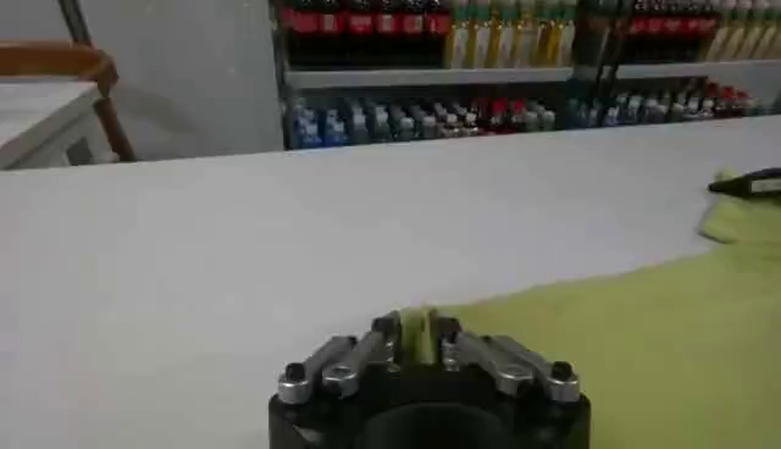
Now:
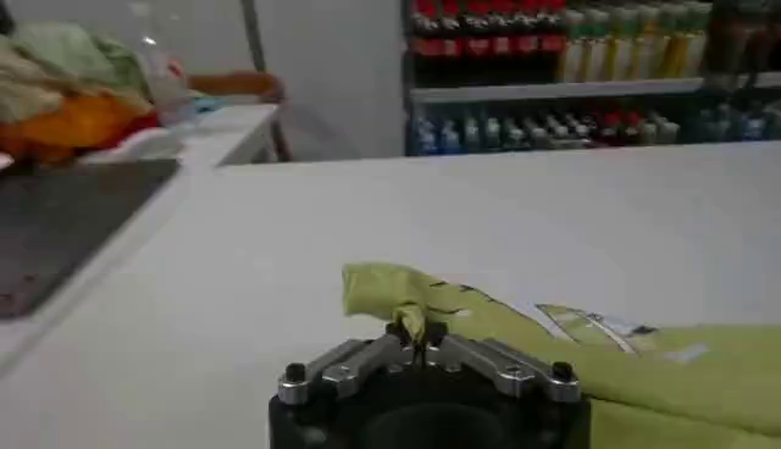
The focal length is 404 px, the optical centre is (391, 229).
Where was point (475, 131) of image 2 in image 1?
[362, 120]
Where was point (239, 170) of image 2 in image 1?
[10, 177]
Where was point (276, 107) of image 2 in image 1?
[94, 86]
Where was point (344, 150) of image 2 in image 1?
[209, 146]
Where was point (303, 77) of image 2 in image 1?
[146, 56]
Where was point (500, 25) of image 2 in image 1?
[383, 1]
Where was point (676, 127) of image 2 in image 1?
[553, 115]
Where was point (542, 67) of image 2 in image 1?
[428, 51]
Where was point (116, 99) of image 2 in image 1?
out of view
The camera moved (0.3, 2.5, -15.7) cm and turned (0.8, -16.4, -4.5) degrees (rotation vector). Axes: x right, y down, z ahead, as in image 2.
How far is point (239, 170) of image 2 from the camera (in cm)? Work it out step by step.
Match in image 1: (10, 177)
Lens distortion: small
Corrected for the turn = (10, 177) rotated by (-0.8, 16.4, 4.5) degrees = (190, 171)
Parallax in x = 190 − 239 = -49 px
Pixels from centre = 190 − 391 = -201 px
Depth = (focal length × move right − pixels from centre × move ahead) / parallax = (404 × 0.3 − (-201) × (-15.7)) / (-49) = (121.2 − 3155.7) / (-49) = -3034.5 / (-49) = 61.9 cm
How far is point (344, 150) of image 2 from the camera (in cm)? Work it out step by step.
Match in image 1: (209, 146)
Lens distortion: small
Corrected for the turn = (209, 146) rotated by (-0.8, 16.4, 4.5) degrees = (342, 150)
Parallax in x = 342 − 344 = -2 px, too small to triangulate
Depth ≈ 195.3 cm
